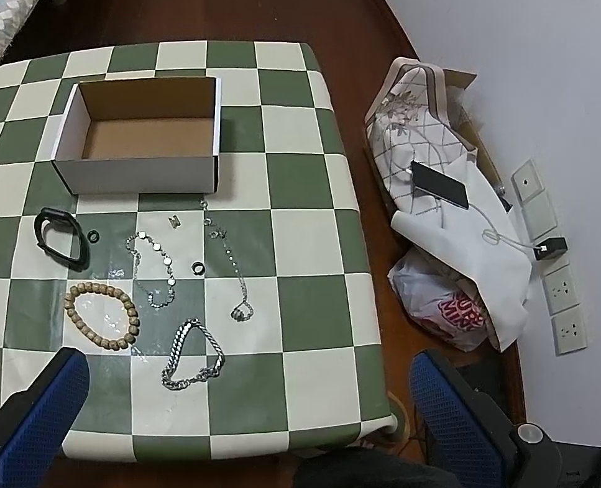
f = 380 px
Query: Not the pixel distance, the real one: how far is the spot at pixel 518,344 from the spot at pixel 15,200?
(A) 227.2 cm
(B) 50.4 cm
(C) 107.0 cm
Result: C
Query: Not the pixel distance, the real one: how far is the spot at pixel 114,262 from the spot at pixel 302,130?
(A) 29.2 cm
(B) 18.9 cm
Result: A
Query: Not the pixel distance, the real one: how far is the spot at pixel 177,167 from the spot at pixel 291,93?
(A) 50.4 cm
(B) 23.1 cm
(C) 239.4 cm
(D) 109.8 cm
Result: B
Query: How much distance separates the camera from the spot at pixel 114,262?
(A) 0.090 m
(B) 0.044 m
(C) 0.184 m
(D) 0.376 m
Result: D
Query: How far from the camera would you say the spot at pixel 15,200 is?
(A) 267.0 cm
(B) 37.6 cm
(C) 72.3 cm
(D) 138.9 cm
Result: B
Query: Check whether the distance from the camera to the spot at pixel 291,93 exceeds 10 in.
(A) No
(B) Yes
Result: B
